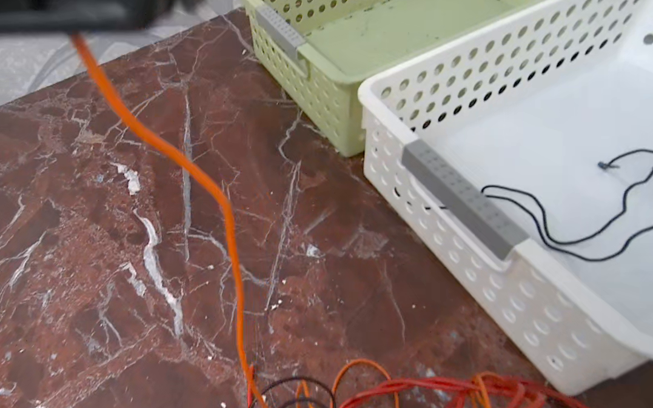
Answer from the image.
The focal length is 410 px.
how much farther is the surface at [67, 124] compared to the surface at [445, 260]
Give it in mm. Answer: Looks like 100 millimetres.
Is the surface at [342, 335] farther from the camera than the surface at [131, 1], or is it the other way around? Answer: It would be the surface at [342, 335].
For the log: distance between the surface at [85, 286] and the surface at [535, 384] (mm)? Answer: That's roughly 310 millimetres.
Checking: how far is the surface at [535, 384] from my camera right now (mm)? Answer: Depth: 271 millimetres.
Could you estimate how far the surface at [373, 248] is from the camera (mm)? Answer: Close to 326 millimetres.
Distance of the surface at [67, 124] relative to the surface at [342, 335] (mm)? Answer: roughly 368 millimetres
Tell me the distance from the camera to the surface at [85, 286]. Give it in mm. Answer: 292 millimetres from the camera.
